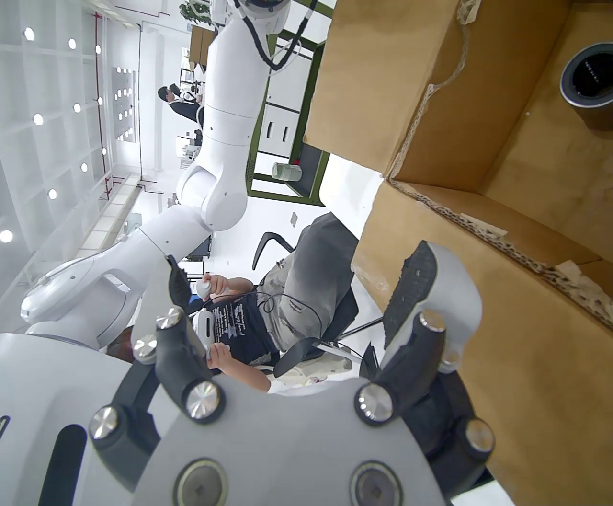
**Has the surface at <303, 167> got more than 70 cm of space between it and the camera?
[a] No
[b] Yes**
[b] Yes

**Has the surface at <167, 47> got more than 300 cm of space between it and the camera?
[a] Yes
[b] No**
[a] Yes

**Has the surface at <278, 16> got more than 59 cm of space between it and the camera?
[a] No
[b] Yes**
[a] No

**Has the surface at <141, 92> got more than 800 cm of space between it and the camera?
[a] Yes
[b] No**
[b] No

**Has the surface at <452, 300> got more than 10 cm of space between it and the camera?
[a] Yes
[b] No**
[b] No

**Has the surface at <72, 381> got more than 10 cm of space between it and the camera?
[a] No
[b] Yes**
[b] Yes

